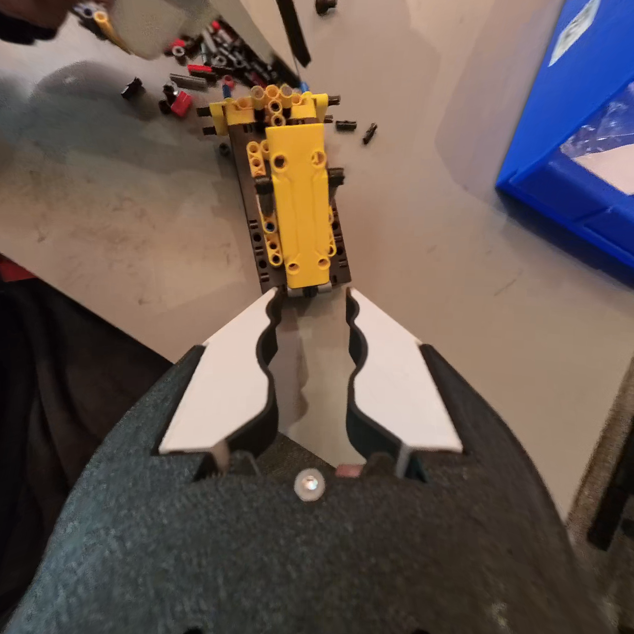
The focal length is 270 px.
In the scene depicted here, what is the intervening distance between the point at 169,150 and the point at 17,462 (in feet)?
0.93

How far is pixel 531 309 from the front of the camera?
0.22 m

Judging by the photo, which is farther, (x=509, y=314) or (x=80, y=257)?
(x=509, y=314)

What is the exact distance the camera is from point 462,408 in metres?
0.07

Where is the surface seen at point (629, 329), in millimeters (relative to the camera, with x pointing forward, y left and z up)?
(235, -276, -11)

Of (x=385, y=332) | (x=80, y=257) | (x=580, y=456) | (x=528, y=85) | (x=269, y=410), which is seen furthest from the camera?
(x=528, y=85)

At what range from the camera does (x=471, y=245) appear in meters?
0.22

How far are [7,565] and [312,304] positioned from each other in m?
0.33

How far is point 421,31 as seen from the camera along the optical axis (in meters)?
0.23

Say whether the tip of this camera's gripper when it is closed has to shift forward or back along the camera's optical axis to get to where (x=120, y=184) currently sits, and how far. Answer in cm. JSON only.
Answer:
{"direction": "forward", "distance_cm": 2.1}

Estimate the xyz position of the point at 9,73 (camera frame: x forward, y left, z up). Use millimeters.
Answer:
(167, 192, 152)

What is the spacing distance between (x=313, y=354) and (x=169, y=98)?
0.20m

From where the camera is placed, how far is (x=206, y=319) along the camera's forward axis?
0.18m

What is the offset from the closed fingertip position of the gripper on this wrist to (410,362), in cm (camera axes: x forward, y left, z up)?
(-6.6, -3.0, -2.9)

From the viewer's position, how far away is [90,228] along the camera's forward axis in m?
0.17

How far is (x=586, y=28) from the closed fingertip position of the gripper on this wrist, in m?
0.28

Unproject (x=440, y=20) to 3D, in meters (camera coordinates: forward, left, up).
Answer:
(0.229, -0.106, 0.255)

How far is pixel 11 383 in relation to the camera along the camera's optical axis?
9.22 inches

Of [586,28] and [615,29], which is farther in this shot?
[586,28]

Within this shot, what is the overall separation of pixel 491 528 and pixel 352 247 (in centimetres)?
17.4

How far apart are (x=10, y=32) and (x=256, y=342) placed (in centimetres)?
21.6

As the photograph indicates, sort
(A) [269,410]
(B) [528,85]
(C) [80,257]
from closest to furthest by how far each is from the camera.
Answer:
(A) [269,410] → (C) [80,257] → (B) [528,85]

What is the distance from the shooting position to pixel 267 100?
14.9 centimetres

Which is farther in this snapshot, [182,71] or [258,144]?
[182,71]

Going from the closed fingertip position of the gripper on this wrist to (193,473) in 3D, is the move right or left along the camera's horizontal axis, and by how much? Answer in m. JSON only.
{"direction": "left", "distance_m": 0.027}

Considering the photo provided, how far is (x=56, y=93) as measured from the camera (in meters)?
0.17
